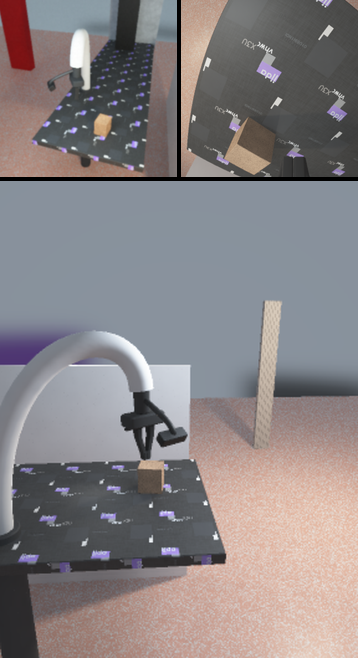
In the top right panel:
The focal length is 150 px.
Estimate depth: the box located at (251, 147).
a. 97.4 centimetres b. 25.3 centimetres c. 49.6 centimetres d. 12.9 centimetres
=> b
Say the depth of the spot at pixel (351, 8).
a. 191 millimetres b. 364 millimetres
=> a
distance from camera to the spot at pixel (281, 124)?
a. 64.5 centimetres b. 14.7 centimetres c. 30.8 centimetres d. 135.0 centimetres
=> c
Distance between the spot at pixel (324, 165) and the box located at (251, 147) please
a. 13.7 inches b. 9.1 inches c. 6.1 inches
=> b
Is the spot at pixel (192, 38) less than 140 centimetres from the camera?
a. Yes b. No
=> a
